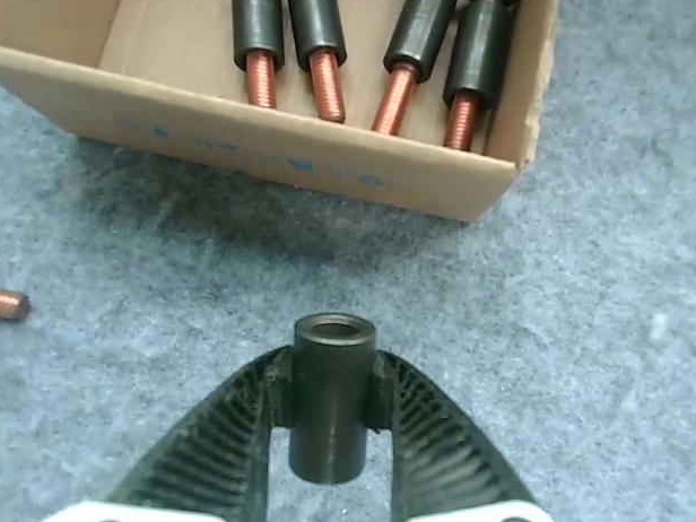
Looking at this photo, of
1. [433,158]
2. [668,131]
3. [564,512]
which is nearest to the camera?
[433,158]

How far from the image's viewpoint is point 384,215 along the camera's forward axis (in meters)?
0.18

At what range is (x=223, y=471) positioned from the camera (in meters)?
0.09

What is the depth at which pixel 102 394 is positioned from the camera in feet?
0.57

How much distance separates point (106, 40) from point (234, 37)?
53 millimetres

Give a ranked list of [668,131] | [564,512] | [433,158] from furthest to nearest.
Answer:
[668,131]
[564,512]
[433,158]

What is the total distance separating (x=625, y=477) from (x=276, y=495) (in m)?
0.12

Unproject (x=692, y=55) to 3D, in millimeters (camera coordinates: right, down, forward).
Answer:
(131, -78, 190)

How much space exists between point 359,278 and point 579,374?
0.08 meters

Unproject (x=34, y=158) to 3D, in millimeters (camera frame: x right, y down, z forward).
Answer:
(-115, -38, 191)

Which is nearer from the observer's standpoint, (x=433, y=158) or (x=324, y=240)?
(x=433, y=158)

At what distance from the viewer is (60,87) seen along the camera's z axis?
144 mm

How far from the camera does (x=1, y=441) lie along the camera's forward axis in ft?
0.57

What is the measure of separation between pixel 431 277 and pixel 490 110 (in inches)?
2.58

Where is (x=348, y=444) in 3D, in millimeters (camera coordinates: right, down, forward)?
(0, 42, 115)

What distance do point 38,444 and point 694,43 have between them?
10.92 inches

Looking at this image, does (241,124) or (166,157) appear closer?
(241,124)

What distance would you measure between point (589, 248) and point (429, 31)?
0.308 ft

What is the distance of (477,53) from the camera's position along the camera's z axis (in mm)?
174

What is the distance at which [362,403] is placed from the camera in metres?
0.12

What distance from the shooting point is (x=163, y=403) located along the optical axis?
0.571 ft

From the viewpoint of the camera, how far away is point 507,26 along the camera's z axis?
7.04 inches

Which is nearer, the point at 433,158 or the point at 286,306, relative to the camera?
the point at 433,158
